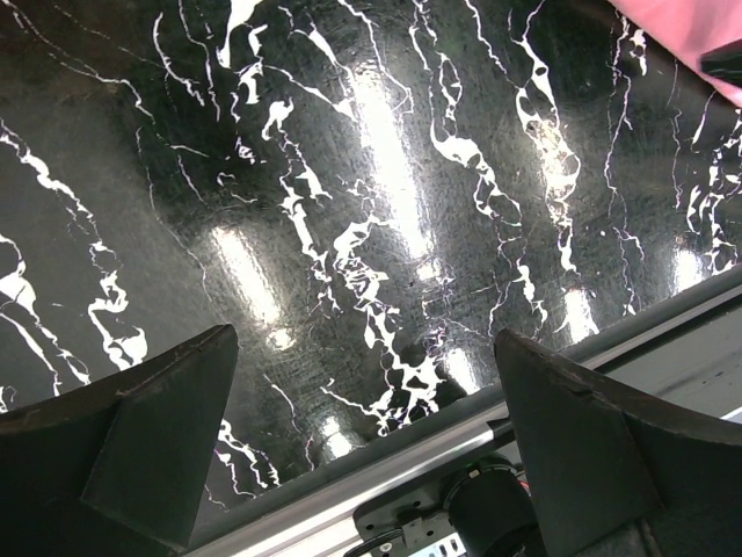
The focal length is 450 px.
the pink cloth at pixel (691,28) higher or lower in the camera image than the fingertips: Higher.
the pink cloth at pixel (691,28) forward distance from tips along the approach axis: 19.5 cm.
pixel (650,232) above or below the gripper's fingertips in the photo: Above.
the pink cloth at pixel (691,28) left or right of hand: Right.
